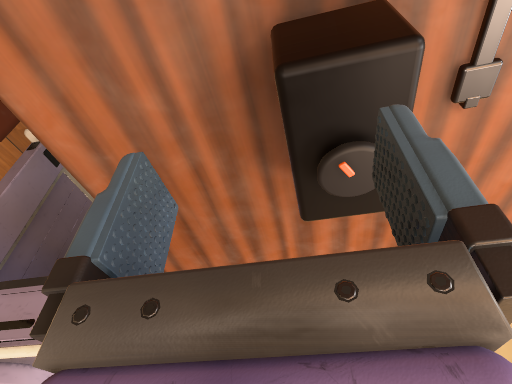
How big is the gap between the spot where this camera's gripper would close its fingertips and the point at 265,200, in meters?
0.305

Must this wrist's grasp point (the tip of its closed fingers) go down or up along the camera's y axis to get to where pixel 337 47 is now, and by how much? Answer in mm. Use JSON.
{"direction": "up", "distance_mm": 85}

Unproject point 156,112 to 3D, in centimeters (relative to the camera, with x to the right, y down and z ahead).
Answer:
(-10.9, -8.7, 32.5)

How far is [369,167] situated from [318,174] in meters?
0.040

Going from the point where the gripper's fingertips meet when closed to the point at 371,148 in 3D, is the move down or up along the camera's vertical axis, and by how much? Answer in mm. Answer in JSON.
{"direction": "up", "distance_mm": 20}

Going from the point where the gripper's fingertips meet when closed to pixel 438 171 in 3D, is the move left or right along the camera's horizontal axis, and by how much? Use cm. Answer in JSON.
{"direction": "right", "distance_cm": 4.8}

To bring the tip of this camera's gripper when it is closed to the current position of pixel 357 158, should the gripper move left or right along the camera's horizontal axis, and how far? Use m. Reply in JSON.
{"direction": "right", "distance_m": 0.075}

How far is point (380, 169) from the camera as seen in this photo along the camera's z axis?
11.7 cm

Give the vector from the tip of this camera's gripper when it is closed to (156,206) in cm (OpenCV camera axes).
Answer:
(-4.6, 1.8, -0.3)

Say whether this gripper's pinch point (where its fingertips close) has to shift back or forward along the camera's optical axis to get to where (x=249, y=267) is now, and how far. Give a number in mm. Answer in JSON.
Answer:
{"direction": "back", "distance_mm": 62}

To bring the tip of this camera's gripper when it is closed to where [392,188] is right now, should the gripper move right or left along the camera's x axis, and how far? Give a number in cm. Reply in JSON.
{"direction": "right", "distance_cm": 4.6}

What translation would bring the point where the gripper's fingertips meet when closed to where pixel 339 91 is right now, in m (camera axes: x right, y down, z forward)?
(0.056, -0.059, 0.079)

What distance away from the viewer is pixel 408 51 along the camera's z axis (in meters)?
0.189

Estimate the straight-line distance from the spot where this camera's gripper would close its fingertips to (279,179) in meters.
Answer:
0.273

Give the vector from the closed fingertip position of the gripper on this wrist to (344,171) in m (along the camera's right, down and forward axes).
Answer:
(0.066, -0.004, 0.101)

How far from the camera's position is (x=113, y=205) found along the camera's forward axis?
10.5 cm

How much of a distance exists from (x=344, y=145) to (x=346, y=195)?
0.172 ft

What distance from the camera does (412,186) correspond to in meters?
0.086

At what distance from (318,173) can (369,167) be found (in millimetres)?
40

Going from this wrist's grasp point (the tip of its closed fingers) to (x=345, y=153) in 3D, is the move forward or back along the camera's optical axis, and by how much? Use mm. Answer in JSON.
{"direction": "forward", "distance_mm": 92}
